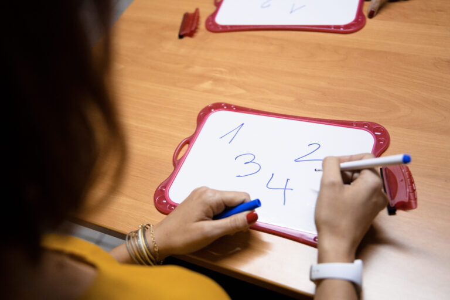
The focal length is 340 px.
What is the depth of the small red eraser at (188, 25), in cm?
86.4
